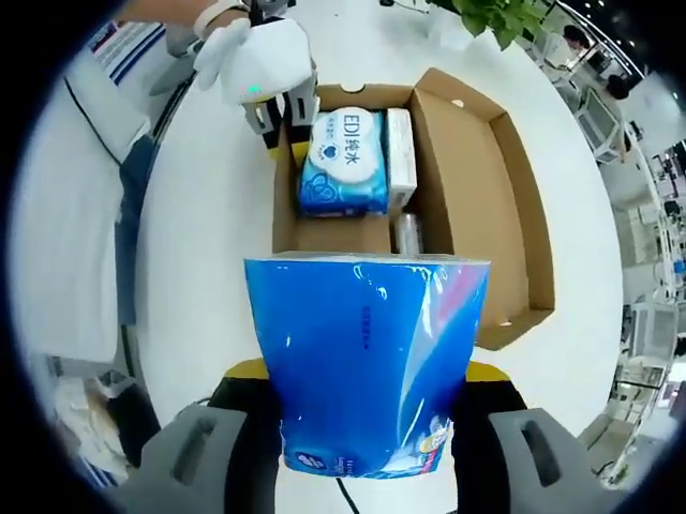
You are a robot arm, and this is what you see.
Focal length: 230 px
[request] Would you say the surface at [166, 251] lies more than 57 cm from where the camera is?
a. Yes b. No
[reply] b
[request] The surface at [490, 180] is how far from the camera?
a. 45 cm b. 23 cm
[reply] b
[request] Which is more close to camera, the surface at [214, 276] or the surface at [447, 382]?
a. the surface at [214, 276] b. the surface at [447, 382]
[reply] b
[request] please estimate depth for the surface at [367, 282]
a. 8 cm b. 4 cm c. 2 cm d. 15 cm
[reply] a
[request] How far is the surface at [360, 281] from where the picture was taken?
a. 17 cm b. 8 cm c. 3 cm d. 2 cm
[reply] b
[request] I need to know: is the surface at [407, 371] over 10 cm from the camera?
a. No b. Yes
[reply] a
